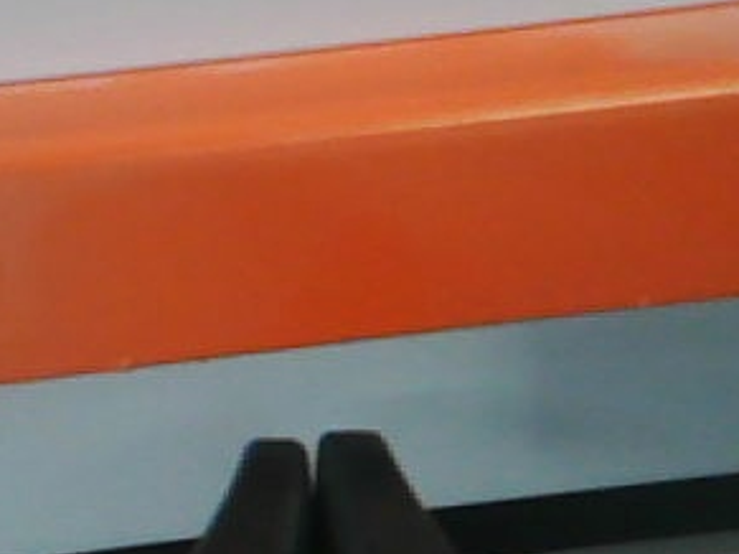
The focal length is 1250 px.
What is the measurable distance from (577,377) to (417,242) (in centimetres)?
5.0

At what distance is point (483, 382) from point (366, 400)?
1.5 cm

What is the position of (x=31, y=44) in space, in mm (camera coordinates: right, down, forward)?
(-36, -25, 130)

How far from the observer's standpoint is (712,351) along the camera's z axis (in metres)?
0.161

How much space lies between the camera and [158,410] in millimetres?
162

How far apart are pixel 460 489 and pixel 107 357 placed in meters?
0.060

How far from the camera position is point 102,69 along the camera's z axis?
0.431ft

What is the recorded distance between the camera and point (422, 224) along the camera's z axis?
4.70 inches

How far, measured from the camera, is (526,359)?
0.160m

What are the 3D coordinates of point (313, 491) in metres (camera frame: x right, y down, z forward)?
(-0.005, 0.018, 0.106)

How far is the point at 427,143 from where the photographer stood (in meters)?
0.116

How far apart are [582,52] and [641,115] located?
0.011 meters

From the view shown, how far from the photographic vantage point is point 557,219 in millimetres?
121

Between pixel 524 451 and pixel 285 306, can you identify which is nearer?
pixel 285 306

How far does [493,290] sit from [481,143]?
0.015 m

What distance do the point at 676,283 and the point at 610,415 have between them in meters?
0.043

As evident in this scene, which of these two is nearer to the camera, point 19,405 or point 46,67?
point 46,67

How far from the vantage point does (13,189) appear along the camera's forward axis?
0.113 metres

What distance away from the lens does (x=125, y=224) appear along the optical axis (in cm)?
11.6

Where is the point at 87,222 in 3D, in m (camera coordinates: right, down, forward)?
(-0.026, -0.005, 0.115)
